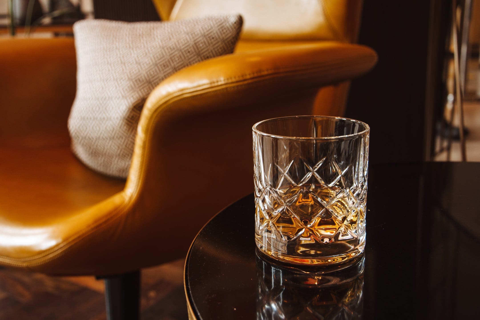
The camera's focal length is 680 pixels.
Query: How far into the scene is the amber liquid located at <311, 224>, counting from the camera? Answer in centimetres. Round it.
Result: About 48 centimetres.
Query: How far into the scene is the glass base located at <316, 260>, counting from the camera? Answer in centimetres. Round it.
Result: About 47 centimetres.
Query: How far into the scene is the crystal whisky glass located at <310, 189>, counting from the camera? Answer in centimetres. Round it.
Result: About 48 centimetres.
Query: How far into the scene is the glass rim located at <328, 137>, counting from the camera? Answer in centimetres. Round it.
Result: About 46 centimetres.
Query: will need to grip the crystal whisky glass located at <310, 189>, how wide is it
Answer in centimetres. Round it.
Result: About 8 centimetres.
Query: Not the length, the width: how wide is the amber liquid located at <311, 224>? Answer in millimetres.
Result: About 76 millimetres.
